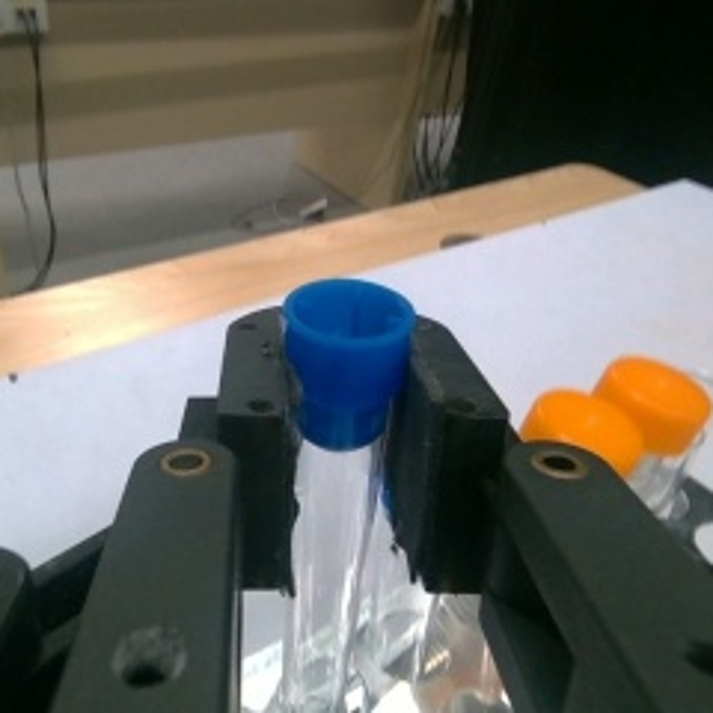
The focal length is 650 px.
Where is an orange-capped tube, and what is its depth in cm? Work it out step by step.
Position in the image: (574, 420)
Opposite edges: (532, 408), (643, 450)
Span in pixels = sqrt((643 - 532)^2 + (450 - 408)^2) = 119 px
Physical span: about 2.1 cm
Depth = focal length * physical span / span in pixels = 650 * 2.1 / 119 = 11.5 cm
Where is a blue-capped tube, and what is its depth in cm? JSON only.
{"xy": [349, 319], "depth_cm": 10.5}
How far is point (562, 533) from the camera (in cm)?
6.1
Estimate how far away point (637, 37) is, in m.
1.196
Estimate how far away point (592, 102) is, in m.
1.329
